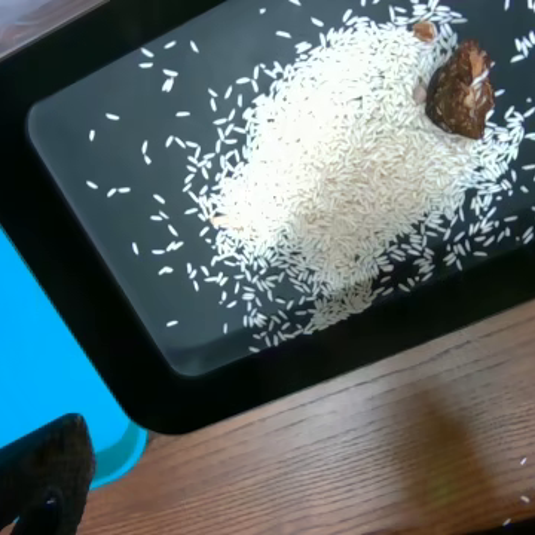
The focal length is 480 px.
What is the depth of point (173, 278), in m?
0.259
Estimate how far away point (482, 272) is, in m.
0.250
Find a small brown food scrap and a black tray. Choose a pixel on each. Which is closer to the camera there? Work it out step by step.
Small brown food scrap: at (461, 97), depth ≈ 20.0 cm
Black tray: at (173, 401), depth ≈ 26.3 cm
Depths: 20.0 < 26.3
Closer: small brown food scrap
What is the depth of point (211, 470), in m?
0.300
